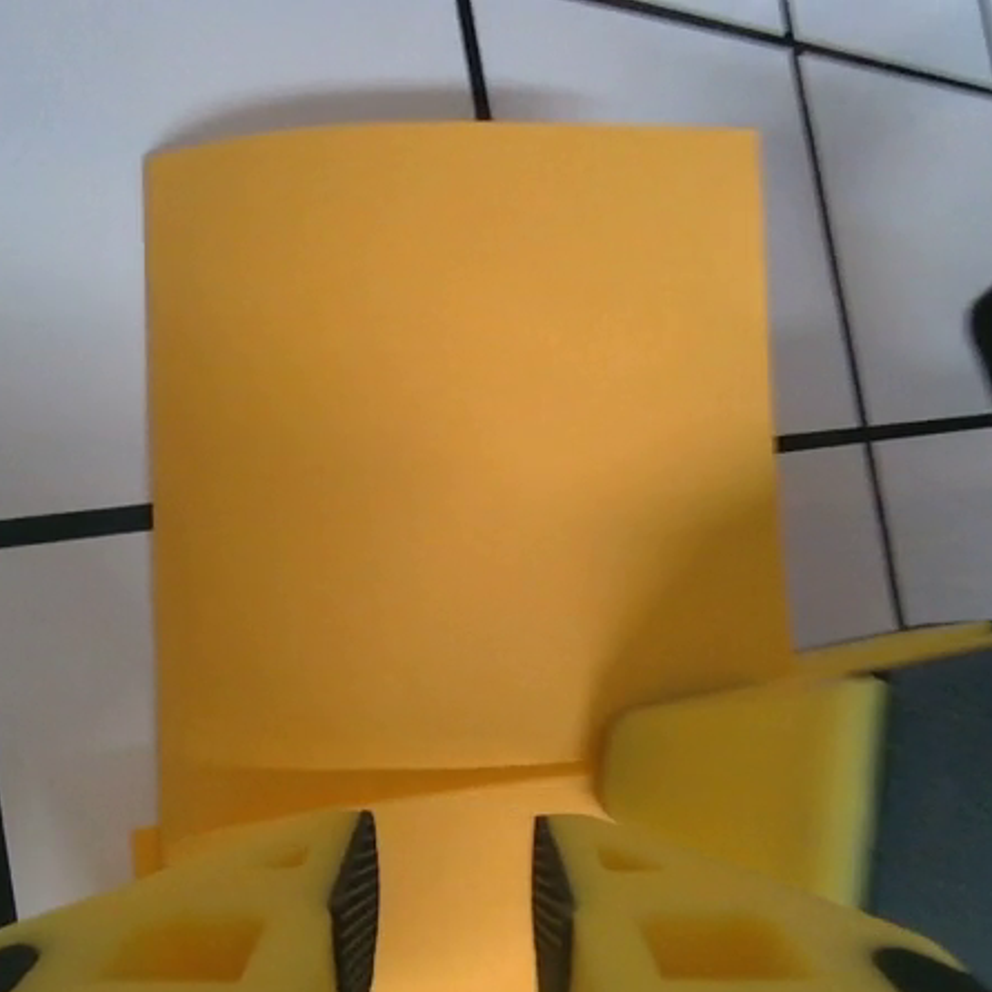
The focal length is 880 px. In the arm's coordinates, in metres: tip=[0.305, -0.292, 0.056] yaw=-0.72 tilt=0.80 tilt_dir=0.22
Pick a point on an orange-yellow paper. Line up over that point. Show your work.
Orange-yellow paper: at (463, 432)
Going straight down, the gripper lands at: (298, 800)
Offset right in the picture: about 0.021 m
Offset up in the picture: about 0.057 m
Picture right, in the arm's axes = (cos(yaw), sin(yaw)) = (cos(-0.72), sin(-0.72)) = (0.752, -0.659)
Picture up, in the arm's axes = (-sin(yaw), cos(yaw)) = (0.659, 0.752)
Move = offset right * picture right + offset up * picture up = 0.021 * (0.752, -0.659) + 0.057 * (0.659, 0.752) = (0.053, 0.029) m
Target = tip + move = (0.305, -0.292) + (0.053, 0.029) = (0.358, -0.263) m
Distance to move = sqrt(0.053^2 + 0.029^2) = 0.060 m
Lined up before moving (within 0.02 m)? 0.060 >= 0.02, so no
